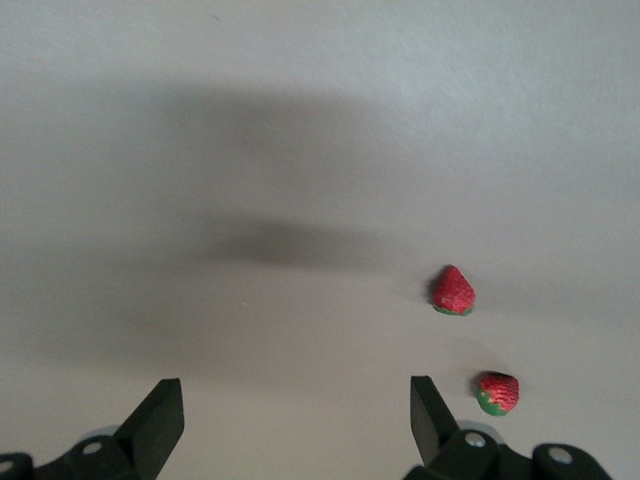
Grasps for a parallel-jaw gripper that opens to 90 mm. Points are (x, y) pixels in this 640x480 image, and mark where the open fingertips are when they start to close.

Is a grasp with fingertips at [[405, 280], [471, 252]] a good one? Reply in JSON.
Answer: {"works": false, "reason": "misses"}

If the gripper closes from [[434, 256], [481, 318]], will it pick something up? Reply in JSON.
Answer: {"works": true}

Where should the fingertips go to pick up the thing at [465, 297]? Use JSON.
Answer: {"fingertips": [[418, 305], [482, 277]]}

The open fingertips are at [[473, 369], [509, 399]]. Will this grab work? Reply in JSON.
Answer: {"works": true}

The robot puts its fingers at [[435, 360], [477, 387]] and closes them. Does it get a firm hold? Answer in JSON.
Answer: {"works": false, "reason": "finger_hits_object"}

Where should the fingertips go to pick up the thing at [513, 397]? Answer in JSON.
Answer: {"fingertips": [[476, 415], [503, 356]]}

